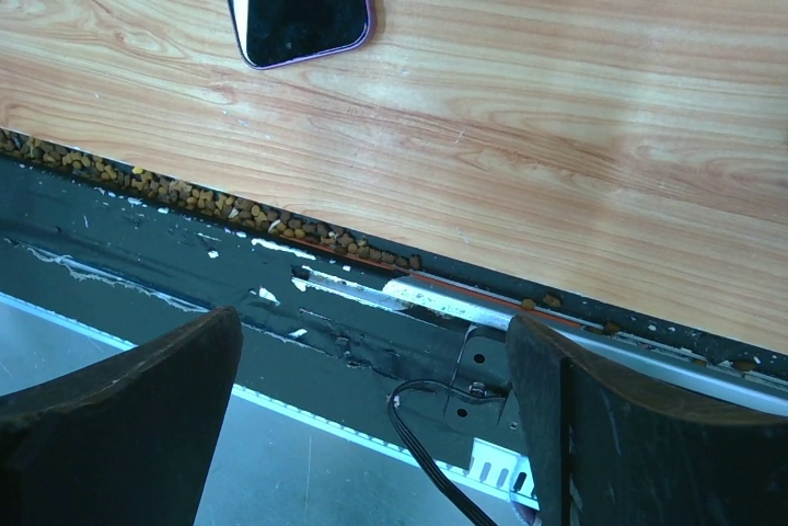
the phone at (290, 32) distance from fingertips: 15cm
